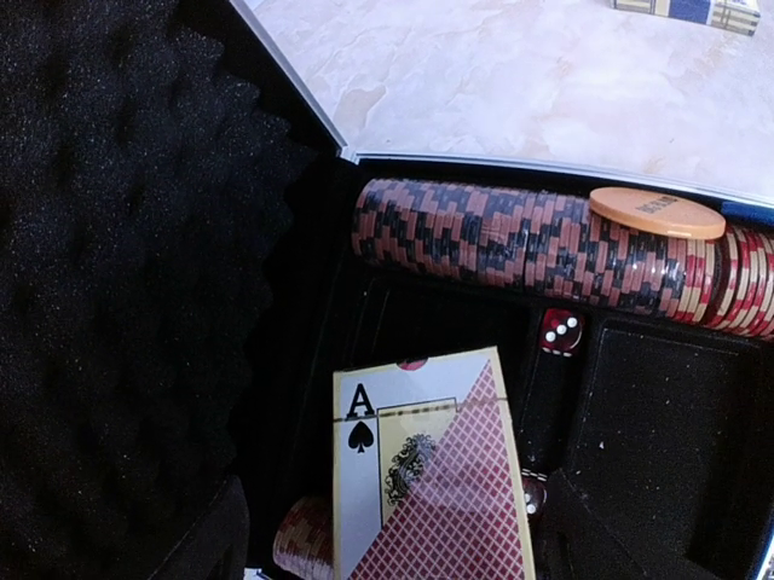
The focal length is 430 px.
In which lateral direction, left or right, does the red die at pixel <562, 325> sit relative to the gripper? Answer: right
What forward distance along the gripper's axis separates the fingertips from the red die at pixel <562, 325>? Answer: 66 mm
